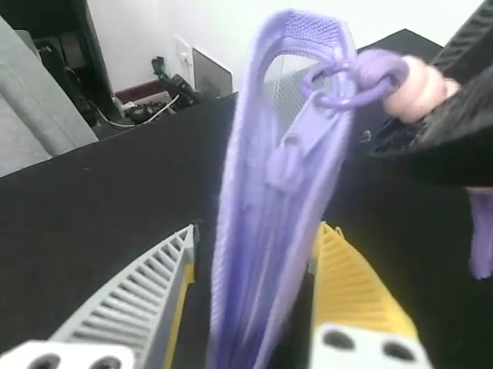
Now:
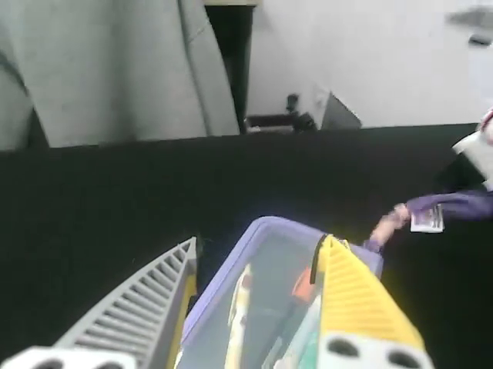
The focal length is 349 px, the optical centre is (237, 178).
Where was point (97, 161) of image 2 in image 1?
out of view
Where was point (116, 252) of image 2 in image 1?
out of view
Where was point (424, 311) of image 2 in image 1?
hidden
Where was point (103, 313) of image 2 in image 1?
on the gripper
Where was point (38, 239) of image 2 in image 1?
out of view
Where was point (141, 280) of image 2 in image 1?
on the gripper
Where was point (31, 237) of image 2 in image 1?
out of view
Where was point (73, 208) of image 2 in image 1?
out of view
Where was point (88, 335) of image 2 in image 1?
on the gripper
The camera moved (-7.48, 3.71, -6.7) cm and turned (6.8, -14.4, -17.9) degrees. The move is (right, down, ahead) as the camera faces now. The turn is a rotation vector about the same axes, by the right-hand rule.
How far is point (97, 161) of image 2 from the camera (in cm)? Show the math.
In image 1: out of view, so can't triangulate
Depth ≈ 45.9 cm
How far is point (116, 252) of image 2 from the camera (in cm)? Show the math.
In image 1: out of view, so can't triangulate
Depth ≈ 34.4 cm
